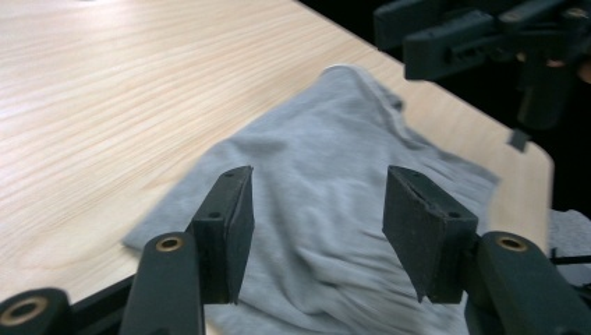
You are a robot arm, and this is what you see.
Operator: I need the depth offset of the cloth at (328,140) relative to the spot at (428,66), please. Give it in meters. Reply in plain English.
Robot: My estimate is 0.123 m.
Operator: distance from camera to the spot at (20,41)? Give it in meters. Reply in plain English.
Robot: Estimated at 0.249 m.
Operator: Of the spot at (371,282) and the spot at (102,55), which lies nearer to the camera? Reply in plain English.
Robot: The spot at (371,282) is closer to the camera.
Operator: How much distance lies between the spot at (105,105) and the cloth at (328,140), point to point? Give it in meters. Reply in plain English.
Robot: About 0.185 m.
Operator: Give the 3D distance separating the spot at (28,97) and the spot at (371,282). Give it in meters. Reply in plain English.
Robot: Close to 0.275 m.
